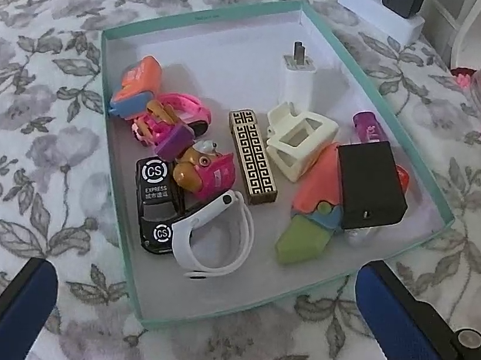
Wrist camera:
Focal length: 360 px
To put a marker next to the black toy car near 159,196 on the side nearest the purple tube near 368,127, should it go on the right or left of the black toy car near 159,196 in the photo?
right
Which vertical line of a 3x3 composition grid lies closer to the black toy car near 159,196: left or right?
left
